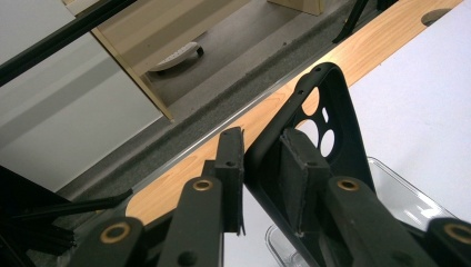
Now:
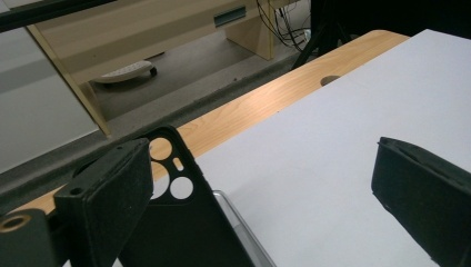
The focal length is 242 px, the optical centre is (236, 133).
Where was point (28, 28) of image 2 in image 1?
[92, 31]
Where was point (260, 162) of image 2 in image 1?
[375, 123]
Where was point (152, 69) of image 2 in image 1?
[199, 49]
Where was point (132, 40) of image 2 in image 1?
[180, 22]
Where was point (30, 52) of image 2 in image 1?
[97, 53]
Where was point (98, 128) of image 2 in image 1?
[162, 114]
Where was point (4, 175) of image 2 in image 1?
[97, 165]
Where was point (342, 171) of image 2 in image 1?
out of view
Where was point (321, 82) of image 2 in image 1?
[422, 21]
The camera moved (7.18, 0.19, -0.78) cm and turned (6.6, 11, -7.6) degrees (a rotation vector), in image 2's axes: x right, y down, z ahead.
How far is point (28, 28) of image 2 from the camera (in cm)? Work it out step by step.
In image 1: (92, 31)
Lens distortion: small
Corrected for the turn = (92, 31) rotated by (-6.6, -11, 7.6) degrees = (45, 28)
Parallax in x = 45 - 28 = 17 px
Pixels from centre = 45 - 236 = -191 px
Depth = (focal length * move right - pixels from centre * move ahead) / parallax = (242 * 7.18 - (-191) * (-0.78)) / 17 = (1737.56 - 148.98) / 17 = 1588.58 / 17 = 93.4 cm
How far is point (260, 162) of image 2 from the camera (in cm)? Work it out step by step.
In image 1: (375, 123)
Lens distortion: small
Corrected for the turn = (375, 123) rotated by (-6.6, -11, 7.6) degrees = (318, 165)
Parallax in x = 318 - 260 = 58 px
Pixels from centre = 318 - 236 = 82 px
Depth = (focal length * move right - pixels from centre * move ahead) / parallax = (242 * 7.18 - 82 * (-0.78)) / 58 = (1737.56 - (-63.96)) / 58 = 1801.52 / 58 = 31.1 cm
